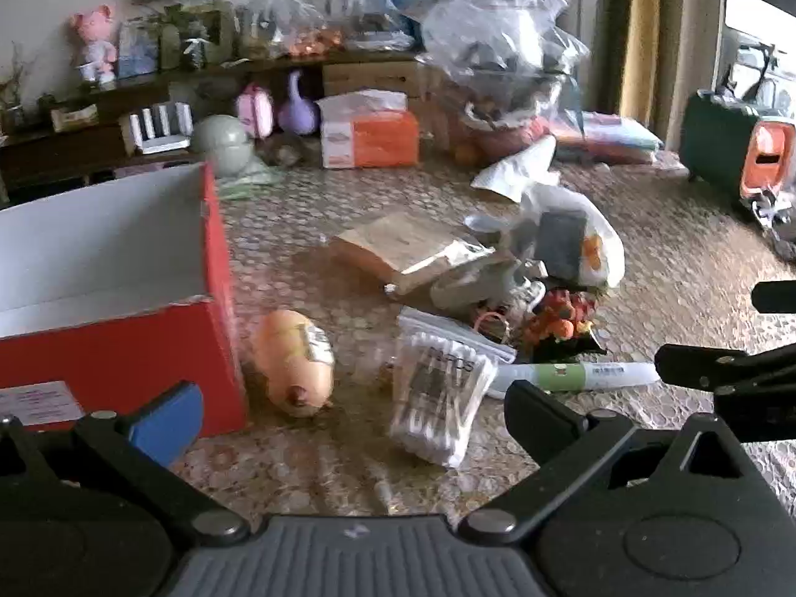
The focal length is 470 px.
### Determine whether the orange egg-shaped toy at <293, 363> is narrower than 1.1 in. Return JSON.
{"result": false}

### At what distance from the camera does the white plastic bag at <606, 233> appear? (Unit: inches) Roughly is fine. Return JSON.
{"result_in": 15}

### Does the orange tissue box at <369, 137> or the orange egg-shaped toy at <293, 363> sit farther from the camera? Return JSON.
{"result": "orange tissue box"}

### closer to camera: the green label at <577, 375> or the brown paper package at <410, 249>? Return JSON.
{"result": "green label"}

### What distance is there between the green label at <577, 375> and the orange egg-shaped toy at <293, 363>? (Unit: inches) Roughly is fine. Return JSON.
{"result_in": 7}

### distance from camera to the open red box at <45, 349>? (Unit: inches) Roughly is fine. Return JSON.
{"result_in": 8}

